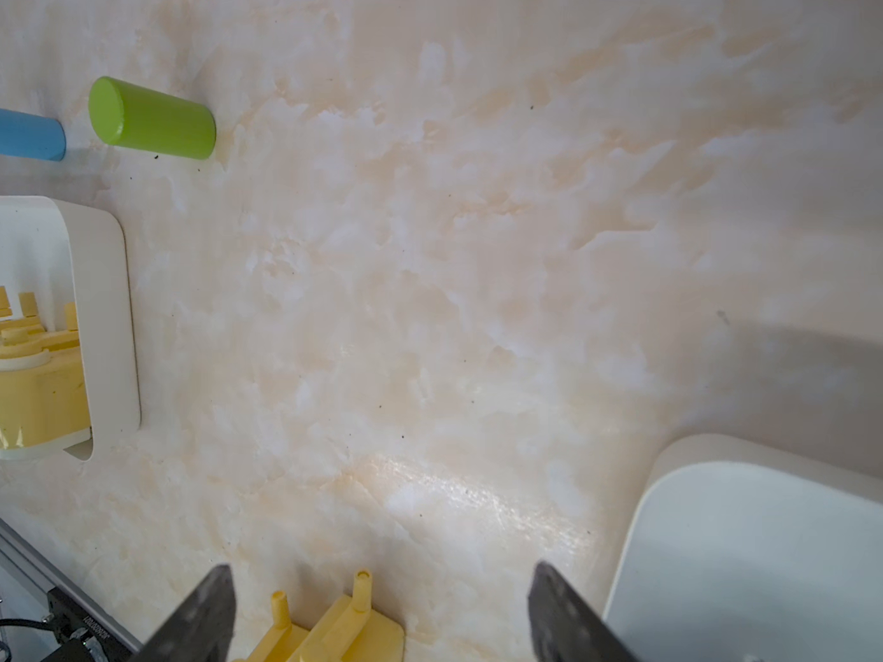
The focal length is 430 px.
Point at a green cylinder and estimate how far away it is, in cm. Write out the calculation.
Position in the image: (142, 119)
Endpoints: (143, 149), (160, 92)
Apparent size = √((160 - 143)² + (149 - 92)²) = 59 px
Physical size ≈ 3.0 cm
Distance from the camera = focal length · physical size / apparent size = 430 · 3.0 / 59 = 21.9 cm
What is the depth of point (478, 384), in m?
0.20
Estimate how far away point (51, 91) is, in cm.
33.1
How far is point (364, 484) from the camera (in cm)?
25.1
